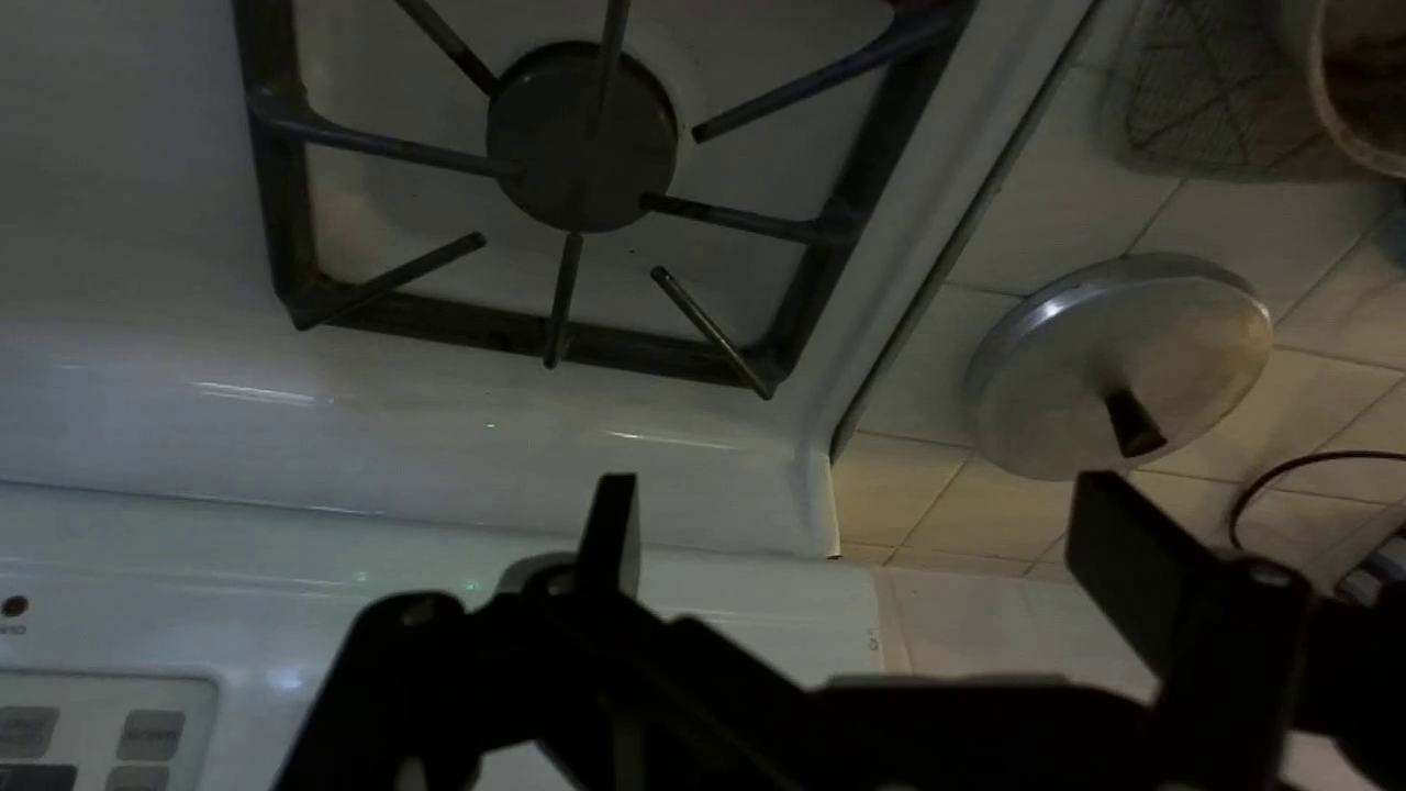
How far should the jaws open to grab the burner at (588, 174)?
(a) 2.0 in
(b) 4.8 in
(c) 1.3 in
(d) 3.1 in
d
Estimate the camera's range to the square grey button at (154, 726).
(a) 16.4 in
(b) 11.4 in
b
What's the range from the camera to the burner at (588, 174)?
(a) 13.6 in
(b) 4.7 in
(c) 8.0 in
a
